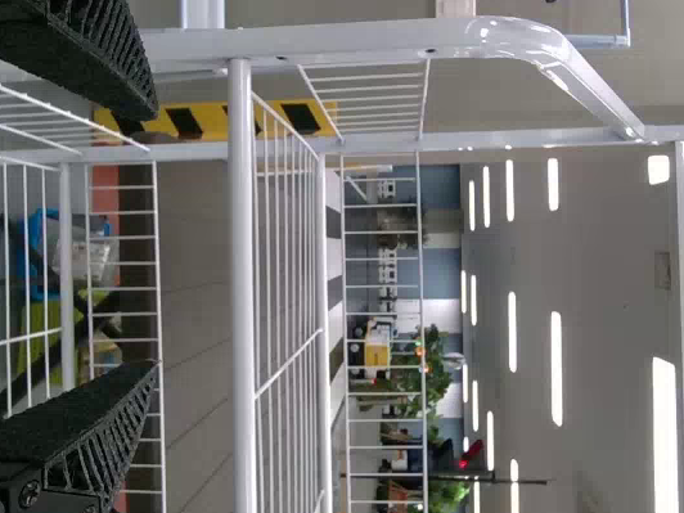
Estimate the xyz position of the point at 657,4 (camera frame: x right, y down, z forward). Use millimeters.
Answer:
(890, -712, 1364)

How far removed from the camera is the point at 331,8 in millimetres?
1522

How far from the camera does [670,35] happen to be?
136.2 centimetres

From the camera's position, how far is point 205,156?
0.515m

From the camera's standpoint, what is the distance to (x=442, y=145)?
47.8 cm

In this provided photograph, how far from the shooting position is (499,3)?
4.713 ft

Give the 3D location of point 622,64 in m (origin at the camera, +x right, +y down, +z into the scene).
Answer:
(0.799, -0.545, 1.386)

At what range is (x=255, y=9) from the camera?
156.6cm

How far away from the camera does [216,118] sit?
5.083 ft

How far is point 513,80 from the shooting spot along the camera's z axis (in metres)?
1.424

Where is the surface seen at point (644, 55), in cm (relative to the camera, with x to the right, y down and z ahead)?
(85.6, -56.8, 137.5)

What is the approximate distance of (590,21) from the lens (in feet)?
4.580
